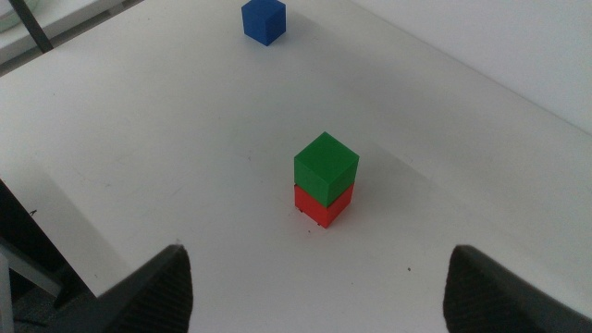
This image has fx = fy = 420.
Input: Quick one: fingertip distance to the green cube located at <326, 163>?
(a) 0.192m (b) 0.810m (c) 0.501m (d) 0.310m
Output: (d)
